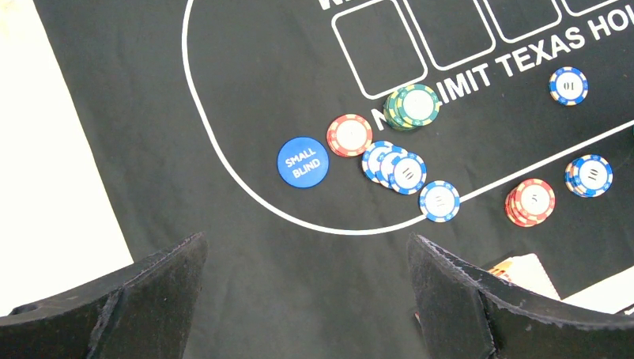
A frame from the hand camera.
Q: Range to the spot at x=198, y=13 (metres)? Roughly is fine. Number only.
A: 0.34
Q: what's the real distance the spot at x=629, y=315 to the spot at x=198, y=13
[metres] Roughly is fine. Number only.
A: 0.52
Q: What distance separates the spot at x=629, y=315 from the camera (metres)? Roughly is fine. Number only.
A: 0.32
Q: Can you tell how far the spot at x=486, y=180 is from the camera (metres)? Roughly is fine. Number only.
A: 0.33
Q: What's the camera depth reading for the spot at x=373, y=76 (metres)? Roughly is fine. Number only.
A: 0.34
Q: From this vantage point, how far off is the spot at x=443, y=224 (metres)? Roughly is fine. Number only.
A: 0.32
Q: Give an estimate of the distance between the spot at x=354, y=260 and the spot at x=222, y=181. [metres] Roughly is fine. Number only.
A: 0.15
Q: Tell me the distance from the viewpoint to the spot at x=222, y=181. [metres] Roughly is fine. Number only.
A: 0.32
